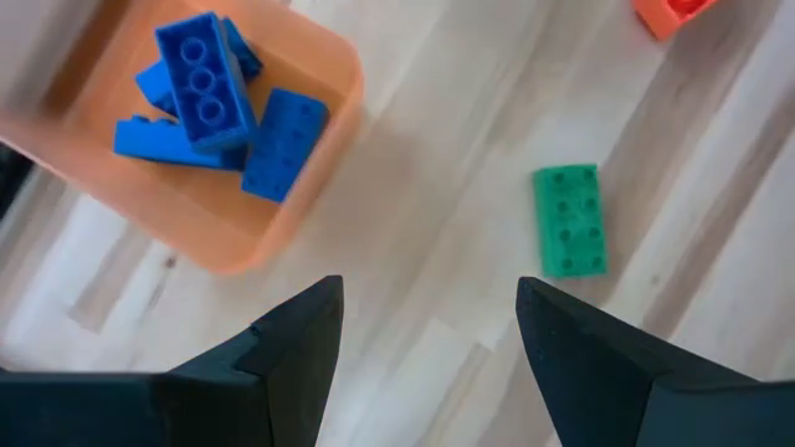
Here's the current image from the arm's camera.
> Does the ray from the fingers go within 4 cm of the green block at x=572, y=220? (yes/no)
no
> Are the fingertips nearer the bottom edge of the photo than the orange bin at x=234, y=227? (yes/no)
yes
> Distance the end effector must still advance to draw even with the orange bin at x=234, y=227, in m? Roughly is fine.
0.14 m
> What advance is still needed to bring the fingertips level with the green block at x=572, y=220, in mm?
117 mm
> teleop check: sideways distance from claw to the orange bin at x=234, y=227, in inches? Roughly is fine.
left: 5 in
